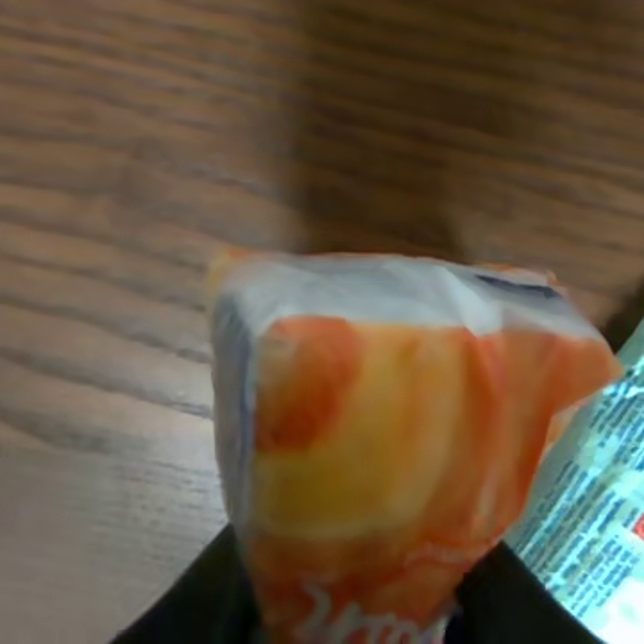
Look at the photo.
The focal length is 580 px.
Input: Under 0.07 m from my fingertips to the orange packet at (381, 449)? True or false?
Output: True.
